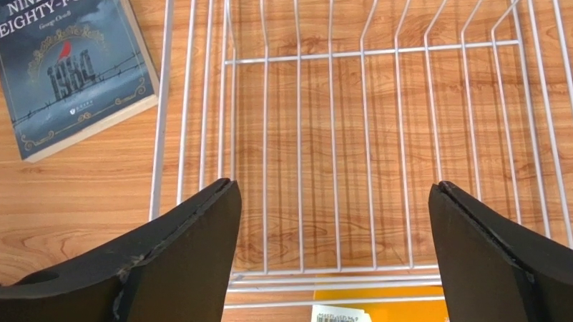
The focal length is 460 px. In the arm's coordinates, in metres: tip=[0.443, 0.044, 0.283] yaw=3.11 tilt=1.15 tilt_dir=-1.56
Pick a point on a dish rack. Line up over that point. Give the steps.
Dish rack: at (381, 38)
Going straight down, the gripper lands at: (359, 238)
Gap right in the image: about 0.024 m
Gap up in the image: about 0.187 m
Image right, in the arm's axes = (cos(yaw), sin(yaw)) = (cos(3.11), sin(3.11)) = (-1.000, 0.032)
Image up, in the arm's axes = (-sin(yaw), cos(yaw)) = (-0.032, -1.000)
Move = gap right * image right + gap up * image up = 0.024 * (-1.000, 0.032) + 0.187 * (-0.032, -1.000) = (-0.030, -0.186) m
Goal = tip + move = (0.443, 0.044) + (-0.030, -0.186) = (0.413, -0.142) m
Distance to move = sqrt((-0.030)^2 + (-0.186)^2) = 0.188 m
Lined up before the move (within 0.02 m)? 0.188 >= 0.02, so no
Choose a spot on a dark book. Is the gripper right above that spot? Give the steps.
Dark book: at (72, 58)
Going straight down, the gripper lands at: (359, 238)
Gap right in the image: about -0.277 m
Gap up in the image: about 0.171 m
Image right, in the arm's axes = (cos(yaw), sin(yaw)) = (cos(3.11), sin(3.11)) = (-1.000, 0.032)
Image up, in the arm's axes = (-sin(yaw), cos(yaw)) = (-0.032, -1.000)
Move = gap right * image right + gap up * image up = -0.277 * (-1.000, 0.032) + 0.171 * (-0.032, -1.000) = (0.272, -0.180) m
Goal = tip + move = (0.443, 0.044) + (0.272, -0.180) = (0.715, -0.136) m
Distance to move = sqrt(0.272^2 + (-0.180)^2) = 0.326 m
Lined up (within 0.02 m)? 0.326 >= 0.02, so no
